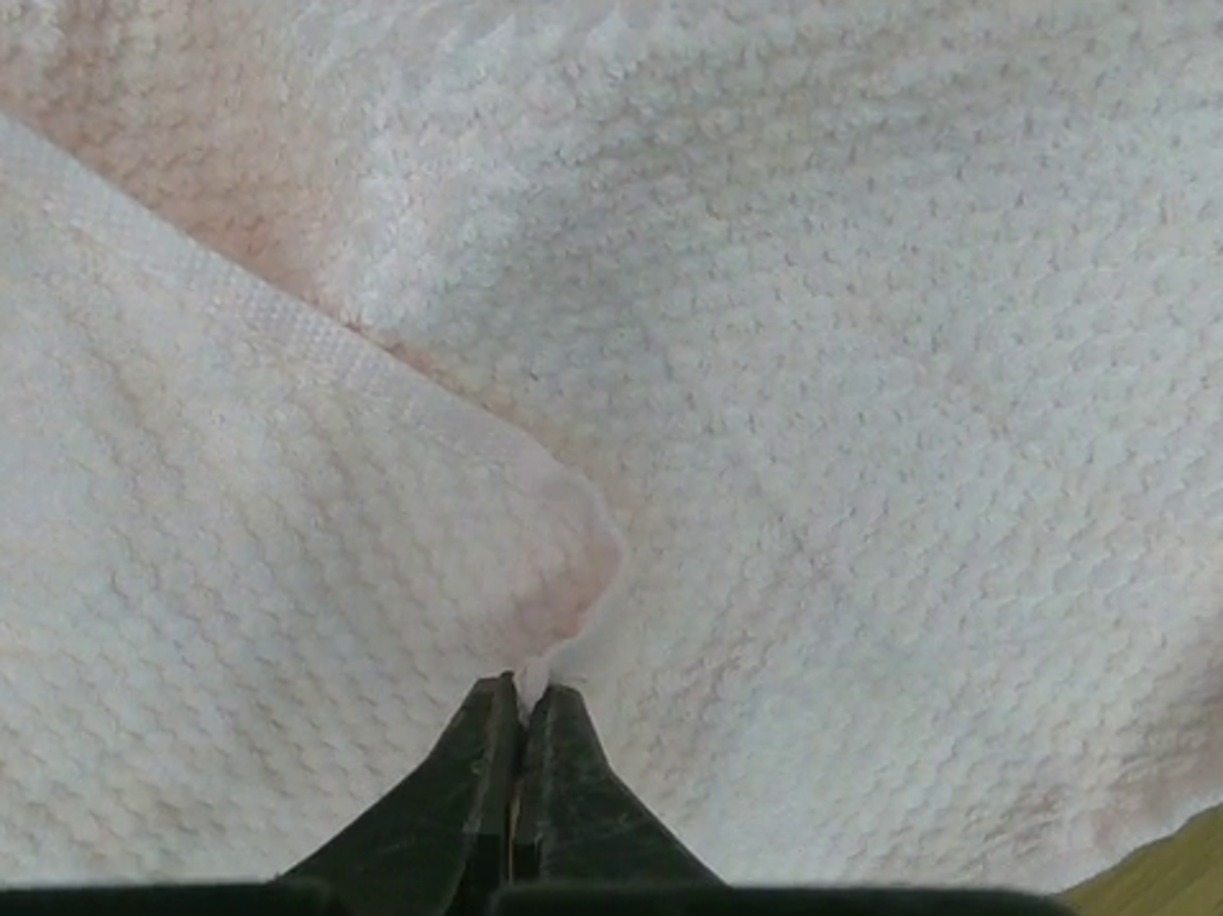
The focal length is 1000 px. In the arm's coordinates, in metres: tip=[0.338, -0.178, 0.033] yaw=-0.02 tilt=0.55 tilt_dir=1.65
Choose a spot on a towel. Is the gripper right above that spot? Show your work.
Towel: at (837, 367)
Where the gripper would land: (539, 664)
Error right in the picture: about 0.044 m
Error up in the picture: about 0.047 m
Picture right, in the arm's axes = (cos(yaw), sin(yaw)) = (cos(-0.02), sin(-0.02)) = (1.000, -0.020)
Picture up, in the arm's axes = (-sin(yaw), cos(yaw)) = (0.020, 1.000)
Move = error right * picture right + error up * picture up = 0.044 * (1.000, -0.020) + 0.047 * (0.020, 1.000) = (0.045, 0.046) m
Goal = tip + move = (0.338, -0.178) + (0.045, 0.046) = (0.383, -0.132) m
Length of the move = sqrt(0.045^2 + 0.046^2) = 0.064 m
Lined up (within 0.02 m)? 0.064 >= 0.02, so no
